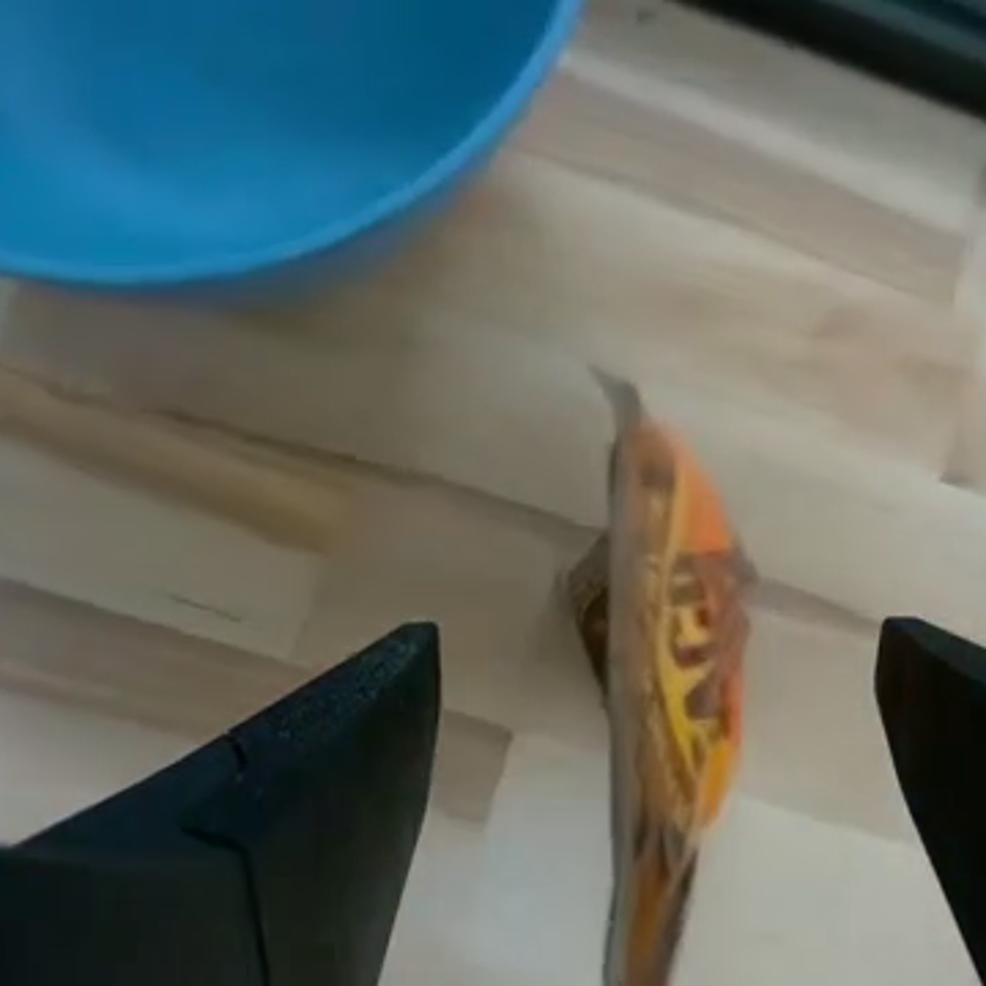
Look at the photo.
Q1. If the camera were level and pointing due south, would the blue bowl seen at x=138, y=124 be toward the east or west?
(1) west (2) east
A1. 2

Q2. Would the blue bowl seen at x=138, y=124 have to move leftward in the picture to reach its centre?
(1) no (2) yes
A2. 1

